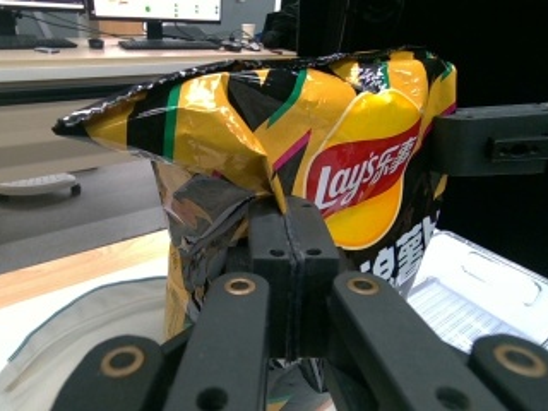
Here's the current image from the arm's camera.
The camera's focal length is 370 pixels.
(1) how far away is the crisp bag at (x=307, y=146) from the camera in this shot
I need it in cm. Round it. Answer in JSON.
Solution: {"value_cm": 11}
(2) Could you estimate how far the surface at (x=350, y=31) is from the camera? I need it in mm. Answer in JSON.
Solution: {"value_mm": 1426}
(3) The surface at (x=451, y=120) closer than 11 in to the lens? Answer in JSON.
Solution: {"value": true}
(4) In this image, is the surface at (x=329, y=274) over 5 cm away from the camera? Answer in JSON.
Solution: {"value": true}
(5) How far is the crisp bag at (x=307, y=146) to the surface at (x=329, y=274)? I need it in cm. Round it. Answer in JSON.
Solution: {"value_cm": 5}
